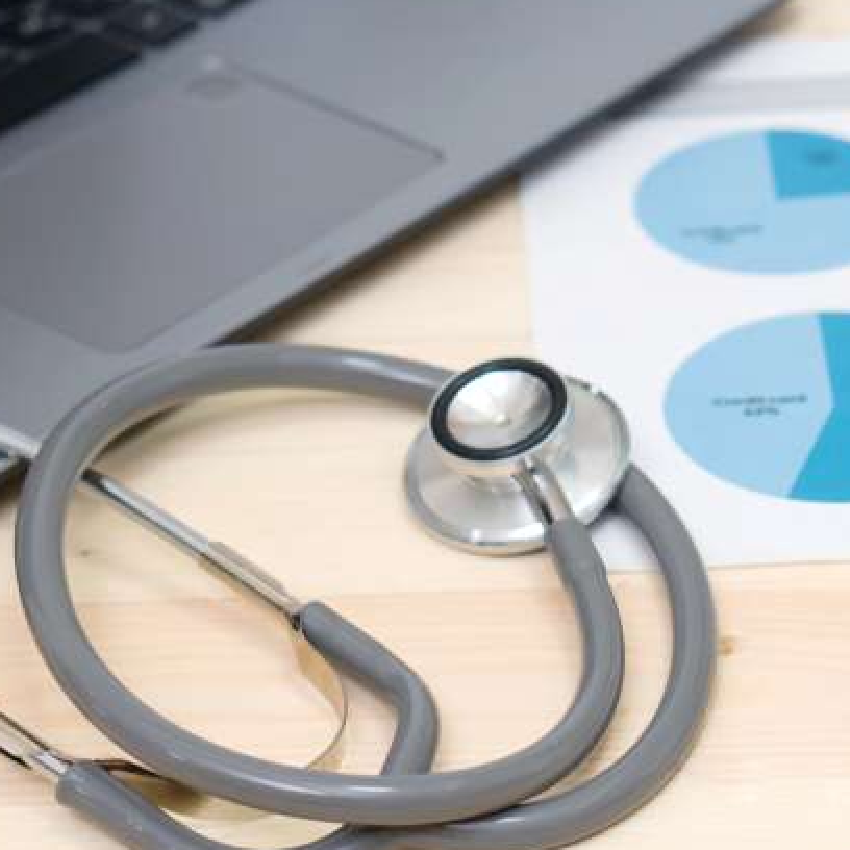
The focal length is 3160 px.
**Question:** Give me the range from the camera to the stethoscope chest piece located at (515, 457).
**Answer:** 61 centimetres

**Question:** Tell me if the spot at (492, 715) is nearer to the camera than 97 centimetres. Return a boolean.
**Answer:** true

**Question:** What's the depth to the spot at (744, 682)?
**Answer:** 59 centimetres

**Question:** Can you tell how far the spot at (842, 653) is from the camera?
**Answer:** 60 centimetres

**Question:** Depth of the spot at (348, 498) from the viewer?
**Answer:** 64 centimetres

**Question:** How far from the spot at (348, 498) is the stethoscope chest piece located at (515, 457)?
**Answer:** 4 centimetres

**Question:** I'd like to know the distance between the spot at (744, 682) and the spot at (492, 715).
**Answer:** 5 centimetres

